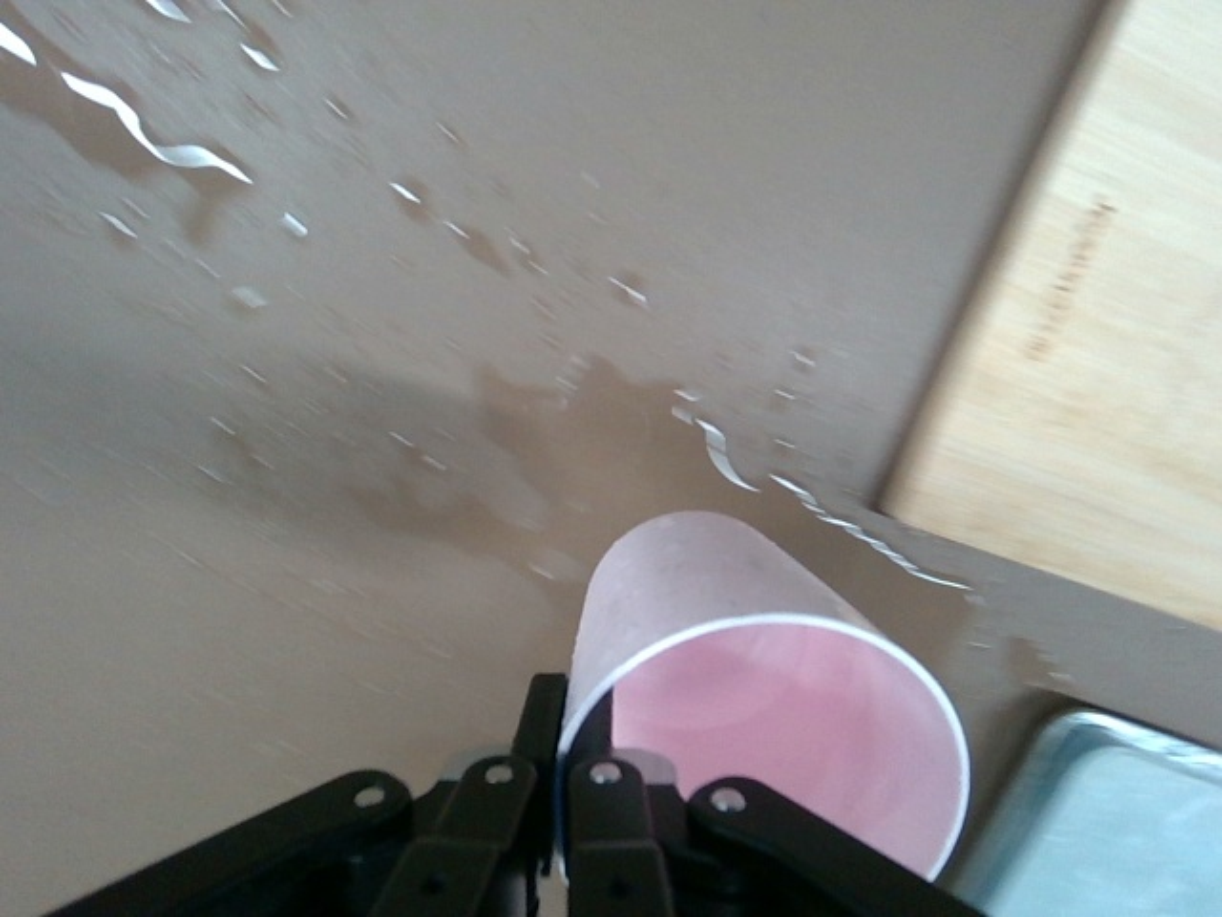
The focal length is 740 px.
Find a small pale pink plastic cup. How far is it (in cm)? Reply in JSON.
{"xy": [739, 667], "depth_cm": 21.3}
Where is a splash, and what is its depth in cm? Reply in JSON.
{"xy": [184, 157], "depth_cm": 27.0}
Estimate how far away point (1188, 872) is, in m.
0.36
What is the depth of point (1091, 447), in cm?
32.7
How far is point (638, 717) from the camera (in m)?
0.20
